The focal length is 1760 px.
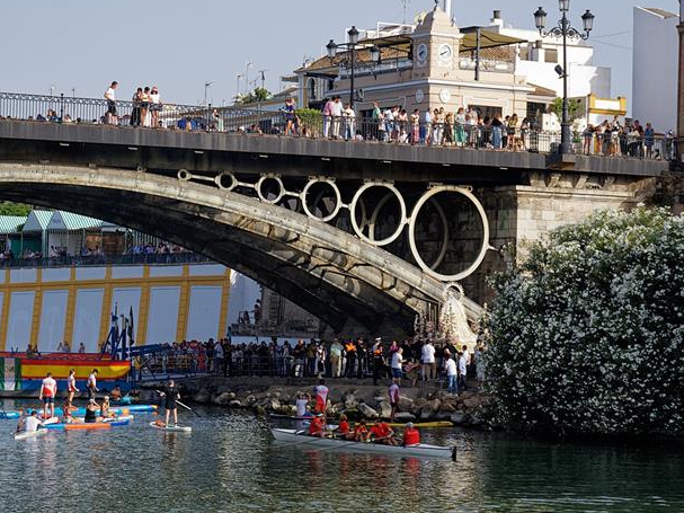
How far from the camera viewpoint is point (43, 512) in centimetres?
3576

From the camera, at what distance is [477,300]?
6161 cm

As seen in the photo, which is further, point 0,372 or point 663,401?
point 0,372

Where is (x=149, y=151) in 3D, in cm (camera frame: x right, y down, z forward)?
(-590, -321, 5369)

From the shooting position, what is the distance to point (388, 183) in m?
58.0

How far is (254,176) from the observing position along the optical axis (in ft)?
185

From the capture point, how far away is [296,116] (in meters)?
56.0

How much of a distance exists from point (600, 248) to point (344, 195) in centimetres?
1259

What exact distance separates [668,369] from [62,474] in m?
16.3

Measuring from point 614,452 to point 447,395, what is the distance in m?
11.0

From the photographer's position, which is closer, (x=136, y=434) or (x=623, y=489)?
(x=623, y=489)

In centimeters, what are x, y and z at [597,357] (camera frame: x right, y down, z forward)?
(699, 277, 4810)

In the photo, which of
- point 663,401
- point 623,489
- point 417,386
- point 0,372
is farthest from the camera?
point 0,372

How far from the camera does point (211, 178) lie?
180ft

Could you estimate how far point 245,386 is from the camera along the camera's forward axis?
68215 mm

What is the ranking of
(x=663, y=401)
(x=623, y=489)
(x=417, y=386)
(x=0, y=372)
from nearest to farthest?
(x=623, y=489) → (x=663, y=401) → (x=417, y=386) → (x=0, y=372)

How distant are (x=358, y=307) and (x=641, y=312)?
56.5ft

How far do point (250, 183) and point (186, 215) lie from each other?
7.97ft

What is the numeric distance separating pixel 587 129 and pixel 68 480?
28.0 meters

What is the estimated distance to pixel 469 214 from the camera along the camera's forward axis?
6175cm

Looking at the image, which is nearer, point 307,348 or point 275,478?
point 275,478

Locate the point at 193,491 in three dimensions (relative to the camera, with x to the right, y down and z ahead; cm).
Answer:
(-335, 528, 3946)

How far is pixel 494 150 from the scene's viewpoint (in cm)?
5878
